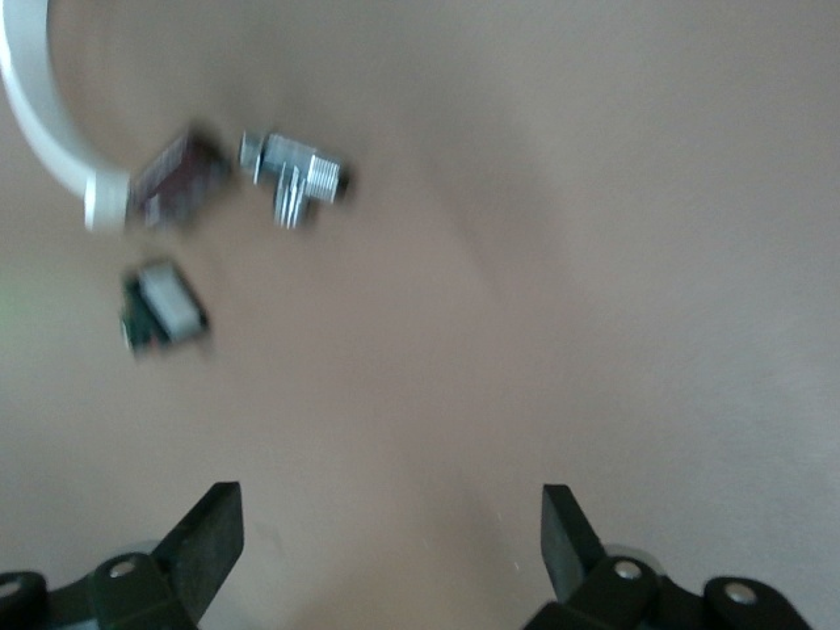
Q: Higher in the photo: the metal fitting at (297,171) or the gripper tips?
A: In the photo, the metal fitting at (297,171) appears higher than the gripper tips.
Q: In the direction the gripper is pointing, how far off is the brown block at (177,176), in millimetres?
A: That'd be 136 millimetres.
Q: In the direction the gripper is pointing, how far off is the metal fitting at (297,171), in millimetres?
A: That'd be 116 millimetres.
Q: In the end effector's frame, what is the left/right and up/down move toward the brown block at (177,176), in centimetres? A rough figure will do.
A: In the end effector's frame, pointing the fingers straight at the brown block at (177,176) calls for a shift of 13 centimetres to the left and 13 centimetres up.
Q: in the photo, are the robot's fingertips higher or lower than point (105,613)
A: The robot's fingertips are higher in the photo.
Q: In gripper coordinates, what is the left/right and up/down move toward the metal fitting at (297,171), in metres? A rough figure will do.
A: Move 0.06 metres to the left and 0.13 metres up.
